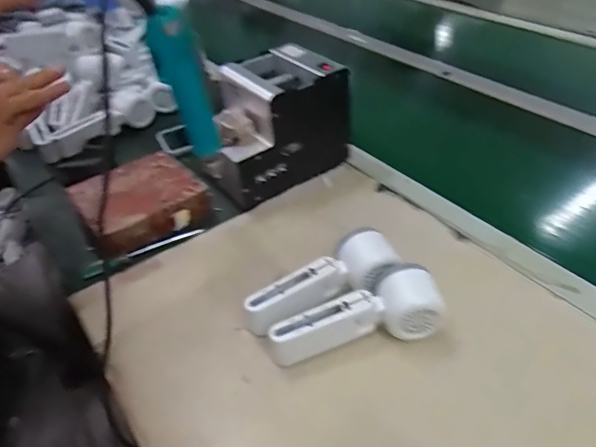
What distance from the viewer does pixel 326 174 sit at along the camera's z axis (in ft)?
2.19

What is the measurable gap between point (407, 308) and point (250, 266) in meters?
0.20

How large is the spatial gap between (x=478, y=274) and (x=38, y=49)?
819 millimetres

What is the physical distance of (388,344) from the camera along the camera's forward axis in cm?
44.8

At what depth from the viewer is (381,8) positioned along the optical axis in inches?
64.59

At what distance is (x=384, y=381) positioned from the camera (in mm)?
418

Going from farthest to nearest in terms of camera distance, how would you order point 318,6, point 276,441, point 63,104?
point 318,6 → point 63,104 → point 276,441

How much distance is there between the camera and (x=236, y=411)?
0.41 metres

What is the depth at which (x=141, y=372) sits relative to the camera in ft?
1.44

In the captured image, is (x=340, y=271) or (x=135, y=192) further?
(x=135, y=192)

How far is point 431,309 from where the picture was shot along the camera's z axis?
0.43 m

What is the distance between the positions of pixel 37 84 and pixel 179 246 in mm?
232

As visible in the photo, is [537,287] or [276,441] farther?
[537,287]

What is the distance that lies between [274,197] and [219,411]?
30.4 centimetres

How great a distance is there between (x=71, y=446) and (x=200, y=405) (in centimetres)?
21.9

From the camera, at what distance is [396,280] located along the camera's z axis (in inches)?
17.62

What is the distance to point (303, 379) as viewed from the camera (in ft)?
1.42

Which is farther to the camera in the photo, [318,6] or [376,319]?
[318,6]

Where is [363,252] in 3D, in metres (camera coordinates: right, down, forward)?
(0.070, 0.030, 0.498)

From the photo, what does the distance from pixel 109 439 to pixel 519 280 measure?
1.602ft

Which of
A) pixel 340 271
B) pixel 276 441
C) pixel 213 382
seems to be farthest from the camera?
pixel 340 271

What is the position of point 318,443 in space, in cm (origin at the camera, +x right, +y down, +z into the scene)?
(1.7, 18.1, 38.5)

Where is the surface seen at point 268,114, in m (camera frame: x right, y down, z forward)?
(-0.036, -0.130, 0.557)
